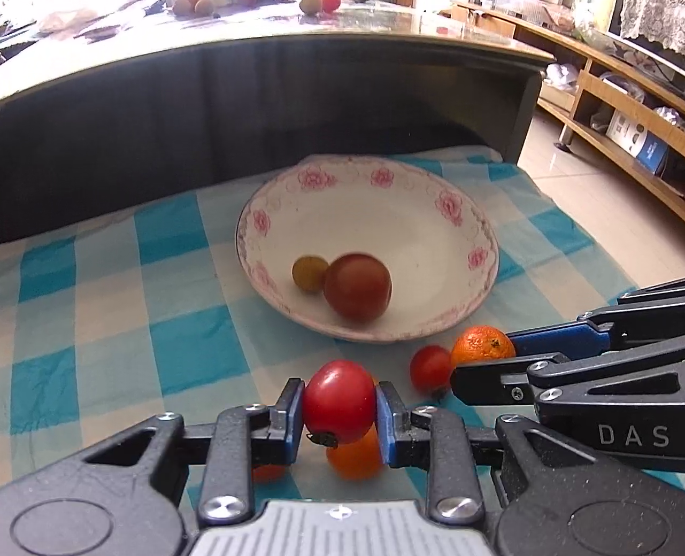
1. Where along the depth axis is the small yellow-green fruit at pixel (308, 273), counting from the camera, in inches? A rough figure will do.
10 inches
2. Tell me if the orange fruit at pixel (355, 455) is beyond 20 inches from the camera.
no
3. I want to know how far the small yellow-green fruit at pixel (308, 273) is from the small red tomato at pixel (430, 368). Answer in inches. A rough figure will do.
4 inches
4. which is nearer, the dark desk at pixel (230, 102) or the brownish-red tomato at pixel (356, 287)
the brownish-red tomato
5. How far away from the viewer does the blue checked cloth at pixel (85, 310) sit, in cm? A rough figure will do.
24 centimeters
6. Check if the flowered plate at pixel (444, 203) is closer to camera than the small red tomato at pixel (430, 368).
no
